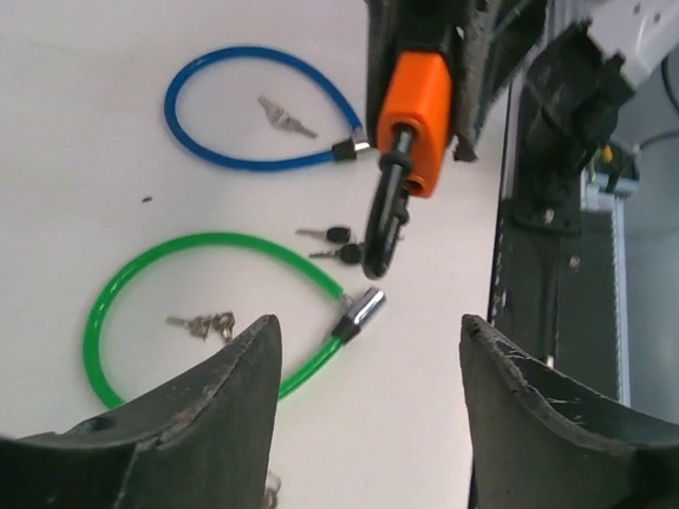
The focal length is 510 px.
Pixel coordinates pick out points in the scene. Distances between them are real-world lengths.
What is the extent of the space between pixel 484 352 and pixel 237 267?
40.5cm

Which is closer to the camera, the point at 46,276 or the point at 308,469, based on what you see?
the point at 308,469

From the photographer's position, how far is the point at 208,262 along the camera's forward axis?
496mm

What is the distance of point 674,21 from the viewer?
38.6cm

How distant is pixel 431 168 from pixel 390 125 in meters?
0.019

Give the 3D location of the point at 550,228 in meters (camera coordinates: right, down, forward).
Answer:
(0.216, -0.027, 0.503)

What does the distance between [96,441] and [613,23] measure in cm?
48.7

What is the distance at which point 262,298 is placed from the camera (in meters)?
0.480

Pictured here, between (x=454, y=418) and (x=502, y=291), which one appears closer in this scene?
(x=454, y=418)

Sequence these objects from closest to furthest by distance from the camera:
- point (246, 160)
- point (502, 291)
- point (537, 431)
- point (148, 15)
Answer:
point (537, 431) → point (502, 291) → point (246, 160) → point (148, 15)

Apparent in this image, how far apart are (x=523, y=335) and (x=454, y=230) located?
12.6 cm

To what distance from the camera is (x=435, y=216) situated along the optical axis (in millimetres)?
521

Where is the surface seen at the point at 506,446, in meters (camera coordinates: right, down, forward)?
(0.031, 0.036, 0.092)

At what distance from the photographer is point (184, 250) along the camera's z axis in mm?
502

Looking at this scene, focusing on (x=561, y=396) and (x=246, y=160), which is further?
(x=246, y=160)

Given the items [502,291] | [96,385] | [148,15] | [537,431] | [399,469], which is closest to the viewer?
[537,431]

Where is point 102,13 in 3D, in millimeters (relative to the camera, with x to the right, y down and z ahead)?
(-296, -302, 660)

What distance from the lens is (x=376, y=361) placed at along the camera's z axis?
451 millimetres

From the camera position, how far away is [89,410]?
0.434 metres

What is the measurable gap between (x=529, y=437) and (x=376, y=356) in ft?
1.246

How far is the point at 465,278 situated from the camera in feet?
1.602

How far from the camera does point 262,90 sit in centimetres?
60.0

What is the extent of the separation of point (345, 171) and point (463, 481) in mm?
322
